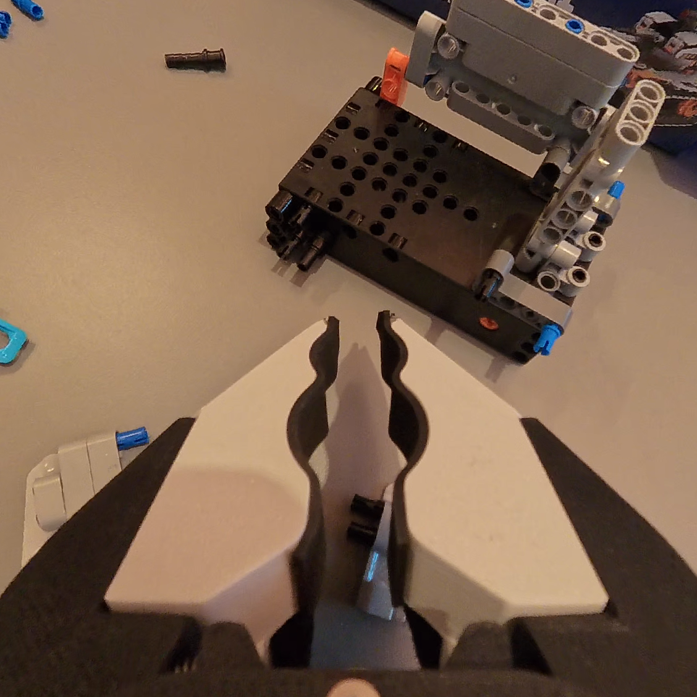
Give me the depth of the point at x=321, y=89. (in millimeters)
About 221 millimeters.
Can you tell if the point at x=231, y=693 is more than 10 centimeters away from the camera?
No.
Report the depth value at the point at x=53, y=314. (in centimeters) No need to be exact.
About 17 centimeters.
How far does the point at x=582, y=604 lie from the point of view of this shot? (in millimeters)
About 61 millimeters.
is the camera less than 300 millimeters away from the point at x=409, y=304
Yes.
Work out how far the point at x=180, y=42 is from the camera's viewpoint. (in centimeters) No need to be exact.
About 22 centimeters.
